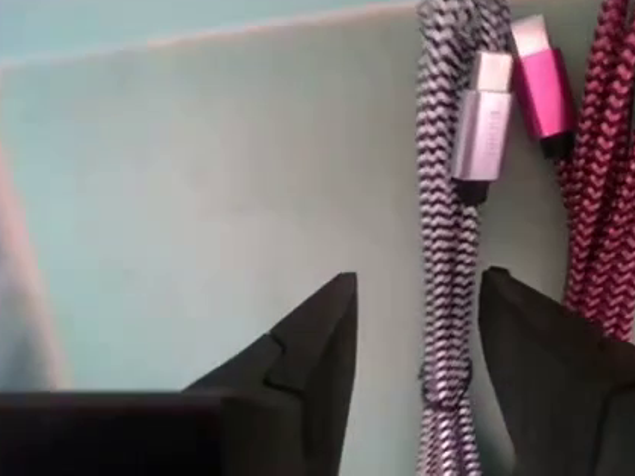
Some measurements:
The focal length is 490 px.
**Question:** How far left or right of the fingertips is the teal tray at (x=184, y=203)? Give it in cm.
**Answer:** 7.0 centimeters to the left.

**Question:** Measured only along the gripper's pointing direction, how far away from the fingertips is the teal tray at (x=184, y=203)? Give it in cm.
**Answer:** 5.4 centimeters.

